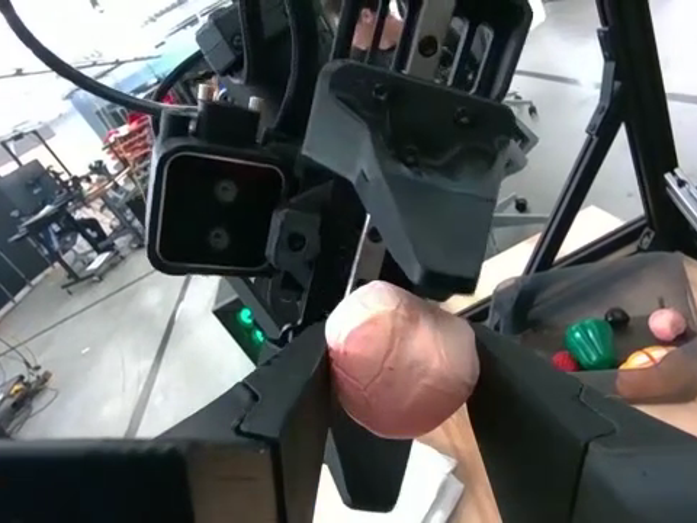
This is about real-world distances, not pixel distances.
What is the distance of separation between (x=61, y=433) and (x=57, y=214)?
3284 mm

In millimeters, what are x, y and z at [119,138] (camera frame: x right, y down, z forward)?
(-2768, -1486, 5757)

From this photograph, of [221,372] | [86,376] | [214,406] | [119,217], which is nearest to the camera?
[214,406]

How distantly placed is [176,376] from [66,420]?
99.7 centimetres

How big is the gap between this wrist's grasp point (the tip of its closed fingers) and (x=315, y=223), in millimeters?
76

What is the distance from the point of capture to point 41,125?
5.436 metres

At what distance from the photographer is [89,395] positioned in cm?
343.3

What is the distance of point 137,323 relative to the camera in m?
4.161

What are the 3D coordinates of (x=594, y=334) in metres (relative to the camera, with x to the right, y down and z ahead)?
(0.257, 0.077, 0.482)

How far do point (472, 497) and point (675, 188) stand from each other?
16.41 inches

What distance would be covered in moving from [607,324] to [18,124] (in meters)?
6.445

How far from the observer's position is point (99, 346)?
13.602 ft

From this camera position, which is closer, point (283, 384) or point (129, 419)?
point (283, 384)

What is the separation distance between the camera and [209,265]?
183 millimetres

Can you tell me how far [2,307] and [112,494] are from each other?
605.1 centimetres

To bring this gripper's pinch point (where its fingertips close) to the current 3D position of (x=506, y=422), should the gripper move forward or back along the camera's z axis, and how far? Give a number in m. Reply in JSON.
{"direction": "back", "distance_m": 0.029}

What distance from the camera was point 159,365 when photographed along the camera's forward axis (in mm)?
3255

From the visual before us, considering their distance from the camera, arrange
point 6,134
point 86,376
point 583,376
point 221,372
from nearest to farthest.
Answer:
point 583,376, point 221,372, point 86,376, point 6,134

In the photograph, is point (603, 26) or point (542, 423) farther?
point (603, 26)

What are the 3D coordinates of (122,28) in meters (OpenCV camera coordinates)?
(-2.342, -2.419, 4.925)

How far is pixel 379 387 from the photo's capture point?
3.56 inches

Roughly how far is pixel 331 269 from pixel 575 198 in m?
0.453

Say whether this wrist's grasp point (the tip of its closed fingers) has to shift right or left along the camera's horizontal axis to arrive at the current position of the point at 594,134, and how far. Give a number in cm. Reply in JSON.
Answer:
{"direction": "right", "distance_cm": 25.7}

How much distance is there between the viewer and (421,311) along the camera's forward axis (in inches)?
3.79

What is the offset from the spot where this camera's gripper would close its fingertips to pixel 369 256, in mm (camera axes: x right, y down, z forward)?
(-6, -22, 59)

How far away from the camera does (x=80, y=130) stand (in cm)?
566.4

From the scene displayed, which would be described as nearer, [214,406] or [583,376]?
[214,406]
